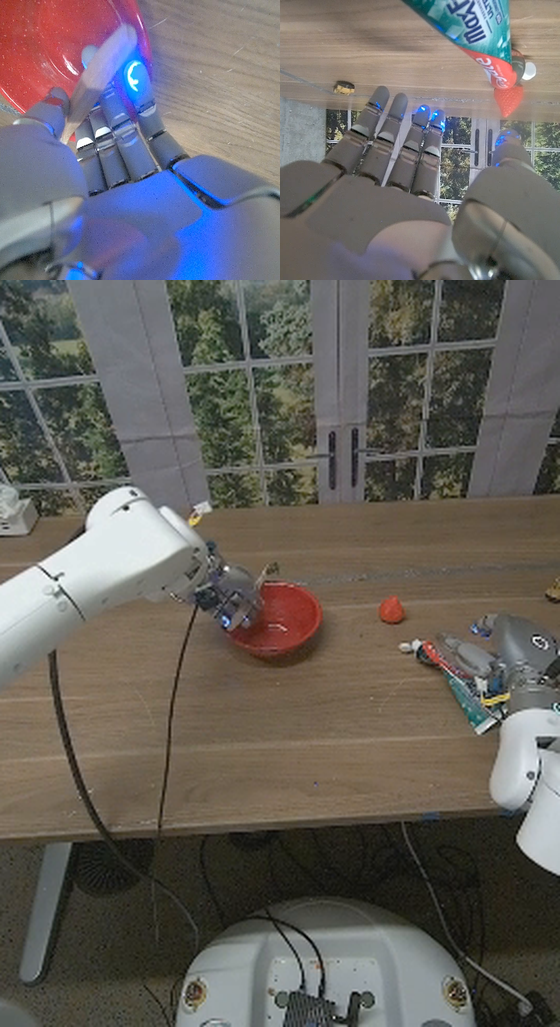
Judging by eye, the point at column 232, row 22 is 14.5 cm from the camera.
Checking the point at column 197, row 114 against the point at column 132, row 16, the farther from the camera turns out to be the point at column 197, row 114.
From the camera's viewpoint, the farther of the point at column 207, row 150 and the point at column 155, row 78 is the point at column 207, row 150.
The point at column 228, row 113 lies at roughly 19.8 cm from the camera.
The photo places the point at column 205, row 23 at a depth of 14.8 cm.
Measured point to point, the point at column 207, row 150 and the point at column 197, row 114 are 5.7 cm apart.
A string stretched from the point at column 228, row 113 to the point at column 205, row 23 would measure 8.7 cm.
